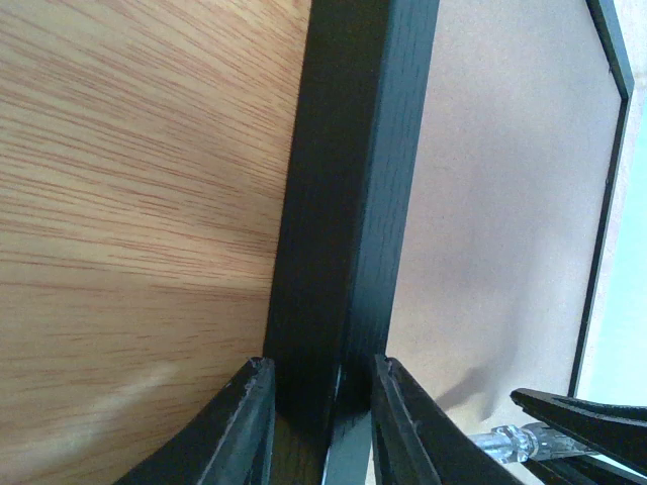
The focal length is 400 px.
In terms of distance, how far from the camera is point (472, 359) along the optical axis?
0.583 feet

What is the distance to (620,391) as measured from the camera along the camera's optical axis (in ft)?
1.91

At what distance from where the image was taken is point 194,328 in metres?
0.09

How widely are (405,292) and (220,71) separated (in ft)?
0.28

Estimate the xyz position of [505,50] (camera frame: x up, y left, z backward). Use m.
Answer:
(0.077, -0.075, -0.158)

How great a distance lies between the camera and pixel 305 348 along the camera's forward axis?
91 millimetres

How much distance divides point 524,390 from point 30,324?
181 millimetres

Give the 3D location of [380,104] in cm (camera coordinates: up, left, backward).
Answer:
(2.9, -1.3, -8.3)

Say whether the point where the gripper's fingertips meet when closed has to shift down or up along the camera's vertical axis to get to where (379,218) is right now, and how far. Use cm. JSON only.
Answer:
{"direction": "up", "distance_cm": 3.8}

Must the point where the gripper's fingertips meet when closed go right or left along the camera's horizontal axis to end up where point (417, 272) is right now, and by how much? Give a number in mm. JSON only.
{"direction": "right", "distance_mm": 32}

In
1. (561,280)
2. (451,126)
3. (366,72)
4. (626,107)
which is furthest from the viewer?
(626,107)

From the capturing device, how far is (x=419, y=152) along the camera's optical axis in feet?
0.41

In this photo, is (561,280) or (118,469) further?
(561,280)

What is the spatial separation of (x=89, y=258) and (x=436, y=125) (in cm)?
10.7

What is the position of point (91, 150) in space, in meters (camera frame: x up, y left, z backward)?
(0.015, 0.039, -0.067)

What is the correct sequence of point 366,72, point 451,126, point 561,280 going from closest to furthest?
point 366,72 < point 451,126 < point 561,280

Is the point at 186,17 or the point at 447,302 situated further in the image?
the point at 447,302

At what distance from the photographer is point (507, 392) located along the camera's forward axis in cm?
21.7

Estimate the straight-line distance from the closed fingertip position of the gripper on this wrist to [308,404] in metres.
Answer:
0.007

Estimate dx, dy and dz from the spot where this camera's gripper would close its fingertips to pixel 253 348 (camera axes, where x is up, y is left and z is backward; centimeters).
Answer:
(0.7, 1.7, -0.3)

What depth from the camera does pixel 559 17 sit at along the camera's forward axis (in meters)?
0.20

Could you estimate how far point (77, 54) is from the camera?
0.06 metres

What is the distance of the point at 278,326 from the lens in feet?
0.32

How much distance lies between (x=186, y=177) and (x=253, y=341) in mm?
43

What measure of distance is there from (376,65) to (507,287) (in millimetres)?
152

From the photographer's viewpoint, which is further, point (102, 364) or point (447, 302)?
point (447, 302)

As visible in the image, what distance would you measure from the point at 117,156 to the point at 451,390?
15.4cm
